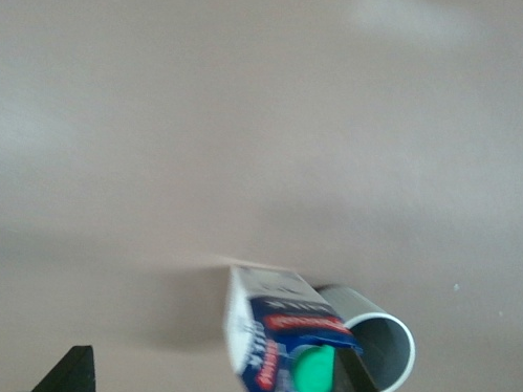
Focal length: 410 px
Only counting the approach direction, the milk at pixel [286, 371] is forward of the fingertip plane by 9.5 centimeters.
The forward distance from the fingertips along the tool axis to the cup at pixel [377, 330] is 25.2 centimeters.
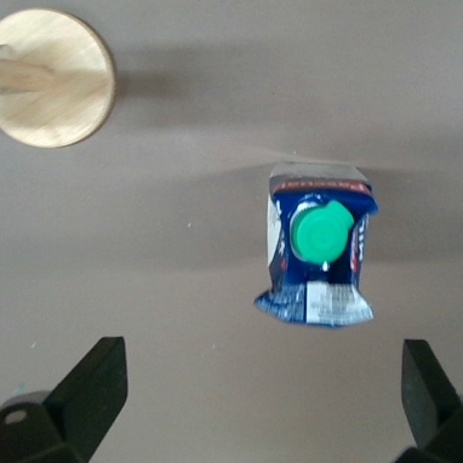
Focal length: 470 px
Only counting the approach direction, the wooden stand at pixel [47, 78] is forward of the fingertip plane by 26.7 centimeters.
